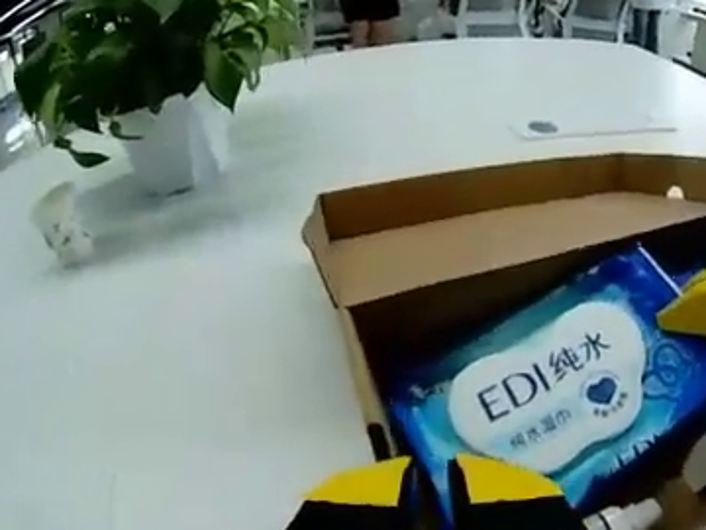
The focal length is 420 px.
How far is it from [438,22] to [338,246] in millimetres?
2813

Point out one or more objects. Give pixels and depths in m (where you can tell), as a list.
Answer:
- table (89, 397): 0.290 m
- blue wipes pack (569, 381): 0.186 m
- paper cup (59, 220)
- open brown shoe box (383, 250)
- potted plant (157, 53): 0.350 m
- small bottle (628, 527): 0.137 m

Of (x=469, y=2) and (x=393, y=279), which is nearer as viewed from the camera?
(x=393, y=279)

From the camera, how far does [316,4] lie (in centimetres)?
258.8

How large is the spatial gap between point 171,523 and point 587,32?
3327mm

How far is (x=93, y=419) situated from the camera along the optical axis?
27.4 cm

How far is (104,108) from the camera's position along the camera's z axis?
14.62 inches

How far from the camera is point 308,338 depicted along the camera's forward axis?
0.302 meters

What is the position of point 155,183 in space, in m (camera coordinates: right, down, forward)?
(-0.263, -0.105, 0.495)

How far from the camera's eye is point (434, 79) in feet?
2.269

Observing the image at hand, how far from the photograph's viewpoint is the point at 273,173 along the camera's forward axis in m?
0.497

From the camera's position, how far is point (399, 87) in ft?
2.221

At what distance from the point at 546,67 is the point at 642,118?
28.0cm

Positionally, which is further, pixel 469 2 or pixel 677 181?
pixel 469 2

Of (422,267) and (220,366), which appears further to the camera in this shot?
(220,366)

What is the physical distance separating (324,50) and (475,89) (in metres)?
2.542

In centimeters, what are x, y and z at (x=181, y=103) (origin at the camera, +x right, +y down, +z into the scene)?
(-20.2, -18.0, 41.8)

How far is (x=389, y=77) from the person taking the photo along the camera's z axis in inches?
28.59
